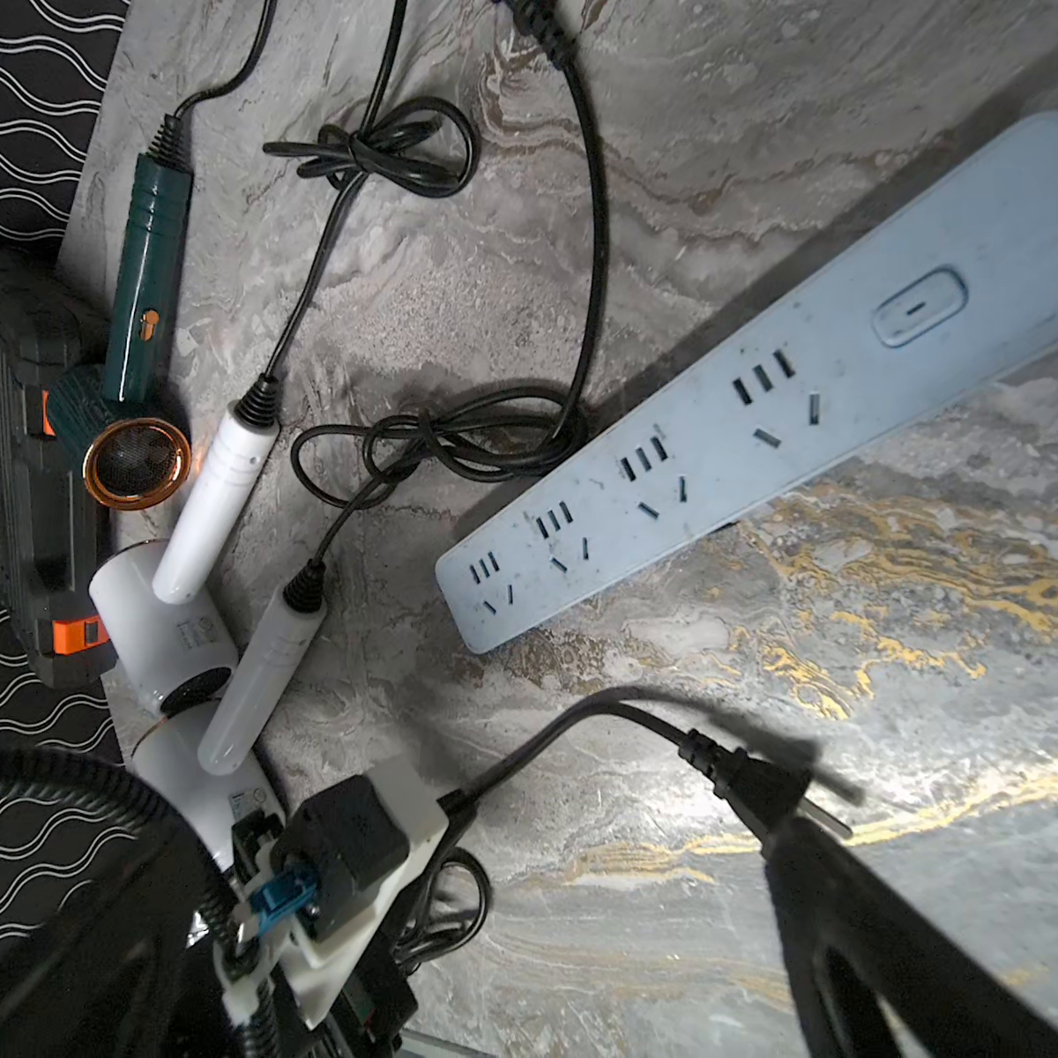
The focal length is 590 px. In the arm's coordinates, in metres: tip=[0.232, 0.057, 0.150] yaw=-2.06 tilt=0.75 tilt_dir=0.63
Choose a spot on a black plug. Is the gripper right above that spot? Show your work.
Black plug: at (758, 787)
Spot straight below the gripper: (760, 624)
Gap right in the image ≈ 0.007 m
Gap up in the image ≈ -0.049 m
Image right, in the arm's axes = (cos(yaw), sin(yaw)) = (cos(-2.06), sin(-2.06)) = (-0.470, -0.883)
Image up, in the arm's axes = (-sin(yaw), cos(yaw)) = (0.883, -0.470)
Move = gap right · image right + gap up · image up = 0.007 · (-0.470, -0.883) + (-0.049) · (0.883, -0.470) = (-0.047, 0.017) m
New position = tip + move = (0.232, 0.057) + (-0.047, 0.017) = (0.185, 0.074) m
Length of the move = √((-0.047)² + 0.017²) = 0.050 m
Lined up (within 0.02 m)? 0.050 ≥ 0.02, so no
